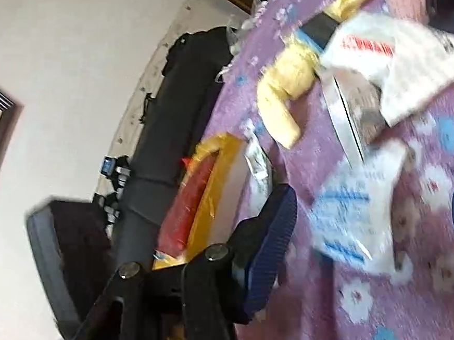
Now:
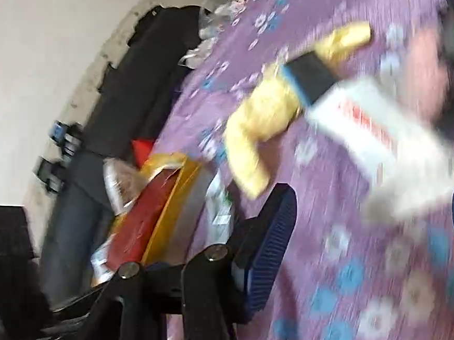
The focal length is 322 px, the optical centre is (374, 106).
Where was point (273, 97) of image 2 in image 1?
[295, 59]
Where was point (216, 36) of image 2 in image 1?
[244, 42]
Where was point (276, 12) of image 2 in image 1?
[293, 3]
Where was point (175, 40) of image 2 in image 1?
[207, 61]
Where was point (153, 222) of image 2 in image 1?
[199, 195]
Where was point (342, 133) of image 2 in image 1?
[351, 63]
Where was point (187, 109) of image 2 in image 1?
[225, 105]
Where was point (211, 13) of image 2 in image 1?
[238, 29]
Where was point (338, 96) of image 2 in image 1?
[341, 33]
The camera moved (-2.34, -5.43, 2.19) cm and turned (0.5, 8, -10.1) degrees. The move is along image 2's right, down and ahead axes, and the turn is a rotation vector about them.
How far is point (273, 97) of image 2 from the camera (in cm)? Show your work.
Same point in image 1: (295, 59)
Lens distortion: small
Corrected for the turn = (295, 59) rotated by (-0.5, -8, 10.1) degrees = (256, 42)
Shift in y = 42 - 97 = -55 px
Pixels from centre = 42 - 106 = -64 px
Depth = (focal length * move down - pixels from centre * move ahead) / shift = (322 * (-5.43) - (-64) * 2.19) / (-55) = (-1748.46 - (-140.16)) / (-55) = -1608.3 / (-55) = 29.2 cm
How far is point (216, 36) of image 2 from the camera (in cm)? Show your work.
Same point in image 1: (244, 42)
Lens distortion: too large to triangulate
Depth: about 115.6 cm
